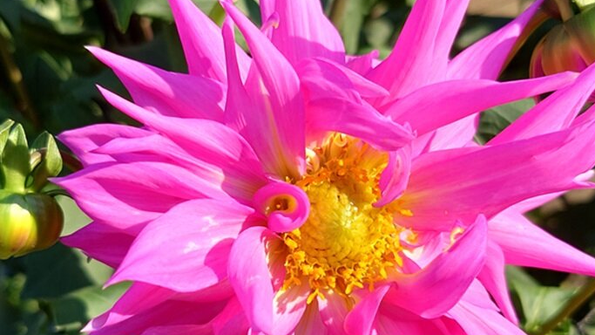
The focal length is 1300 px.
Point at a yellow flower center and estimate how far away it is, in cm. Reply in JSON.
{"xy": [342, 222], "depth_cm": 32.6}
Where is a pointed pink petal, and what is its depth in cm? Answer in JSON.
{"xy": [499, 174], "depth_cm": 30.1}
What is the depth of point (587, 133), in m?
0.29
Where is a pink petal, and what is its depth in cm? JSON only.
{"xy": [465, 99], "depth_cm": 29.6}
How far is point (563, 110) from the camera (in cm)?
30.2
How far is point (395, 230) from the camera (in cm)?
32.9
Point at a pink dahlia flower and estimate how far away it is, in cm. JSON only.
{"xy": [333, 222], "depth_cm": 32.5}
